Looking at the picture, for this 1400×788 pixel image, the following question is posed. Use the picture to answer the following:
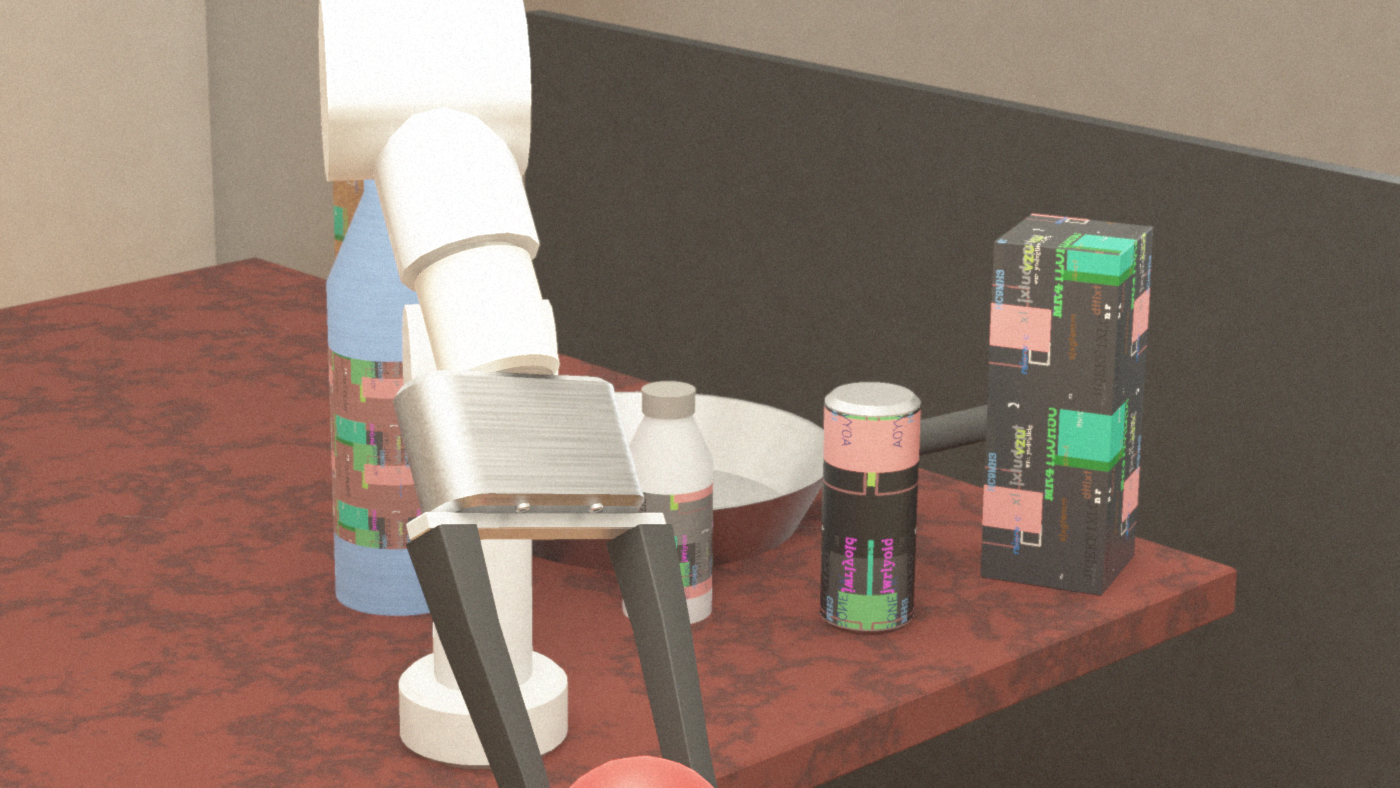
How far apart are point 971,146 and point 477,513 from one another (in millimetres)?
1305

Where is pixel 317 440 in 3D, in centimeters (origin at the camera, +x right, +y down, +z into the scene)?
(-25.7, 3.1, 192.6)

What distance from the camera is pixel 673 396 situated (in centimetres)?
158.5

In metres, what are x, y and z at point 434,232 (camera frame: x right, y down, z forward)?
(-0.091, -0.055, 0.983)

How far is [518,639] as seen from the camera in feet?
4.698

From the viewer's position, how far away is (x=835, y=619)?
160.3 centimetres

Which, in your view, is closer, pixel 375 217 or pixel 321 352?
pixel 375 217

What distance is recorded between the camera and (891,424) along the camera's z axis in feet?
5.129

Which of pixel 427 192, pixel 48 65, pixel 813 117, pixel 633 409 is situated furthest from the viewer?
pixel 48 65

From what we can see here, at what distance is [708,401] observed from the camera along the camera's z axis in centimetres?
187.7

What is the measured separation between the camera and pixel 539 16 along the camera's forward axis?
2.540 meters

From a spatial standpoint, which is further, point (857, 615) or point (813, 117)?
point (813, 117)

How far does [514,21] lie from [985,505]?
73.7 centimetres

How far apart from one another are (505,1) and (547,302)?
404 millimetres

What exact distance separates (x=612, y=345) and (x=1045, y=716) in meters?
0.545

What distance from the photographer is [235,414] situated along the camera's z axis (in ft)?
6.494

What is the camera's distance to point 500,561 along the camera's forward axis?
141.3cm
